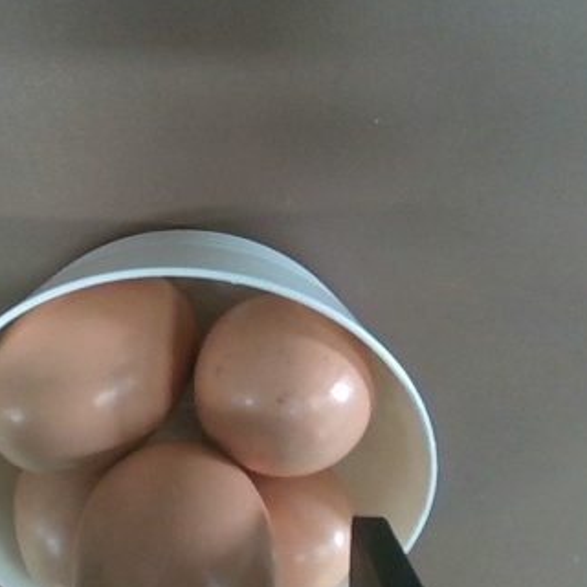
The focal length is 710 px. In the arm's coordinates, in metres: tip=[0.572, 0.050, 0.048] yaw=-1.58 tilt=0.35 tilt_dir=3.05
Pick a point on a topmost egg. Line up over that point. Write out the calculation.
Topmost egg: at (171, 569)
Where the gripper would land: (159, 536)
Offset right in the image ≈ 0.005 m
Offset up in the image ≈ 0.013 m (as if seen from straight overhead; perspective puts the point's pixel below the landing spot)
Image right, in the arm's axes = (cos(yaw), sin(yaw)) = (cos(-1.58), sin(-1.58)) = (-0.009, -1.000)
Image up, in the arm's axes = (-sin(yaw), cos(yaw)) = (1.000, -0.009)
Move = offset right × image right + offset up × image up = 0.005 × (-0.009, -1.000) + 0.013 × (1.000, -0.009) = (0.013, -0.005) m
Goal = tip + move = (0.572, 0.050) + (0.013, -0.005) = (0.585, 0.045) m
Length of the move = √(0.013² + (-0.005)²) = 0.014 m
Lined up before the move (within 0.02 m)? 0.014 < 0.02, so yes
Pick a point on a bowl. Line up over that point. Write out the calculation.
Bowl: at (406, 441)
Where the gripper would land: (159, 536)
Offset right in the image ≈ 0.059 m
Offset up in the image ≈ 0.017 m
Image right, in the arm's axes = (cos(yaw), sin(yaw)) = (cos(-1.58), sin(-1.58)) = (-0.009, -1.000)
Image up, in the arm's axes = (-sin(yaw), cos(yaw)) = (1.000, -0.009)
Move = offset right × image right + offset up × image up = 0.059 × (-0.009, -1.000) + 0.017 × (1.000, -0.009) = (0.016, -0.059) m
Goal = tip + move = (0.572, 0.050) + (0.016, -0.059) = (0.588, -0.009) m
Length of the move = √(0.016² + (-0.059)²) = 0.061 m
Lined up before the move (within 0.02 m)? 0.061 ≥ 0.02, so no
